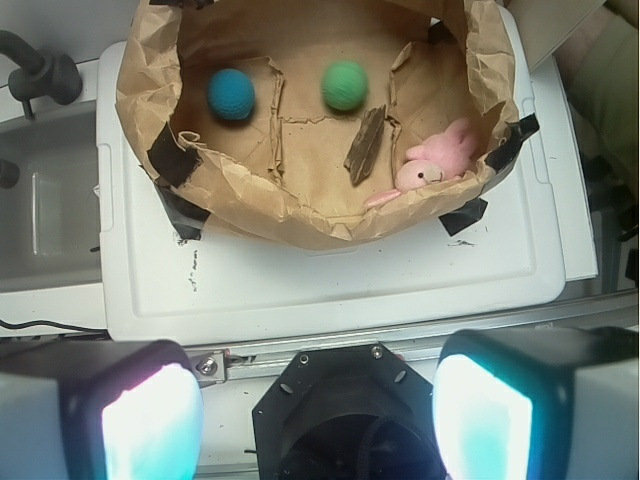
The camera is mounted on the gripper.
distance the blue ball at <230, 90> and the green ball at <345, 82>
9.7 cm.
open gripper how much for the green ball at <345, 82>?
3.9 cm.
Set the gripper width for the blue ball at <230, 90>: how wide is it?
4.0 cm.
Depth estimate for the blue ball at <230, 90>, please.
27.4 cm.
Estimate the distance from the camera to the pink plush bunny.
26.4 cm.
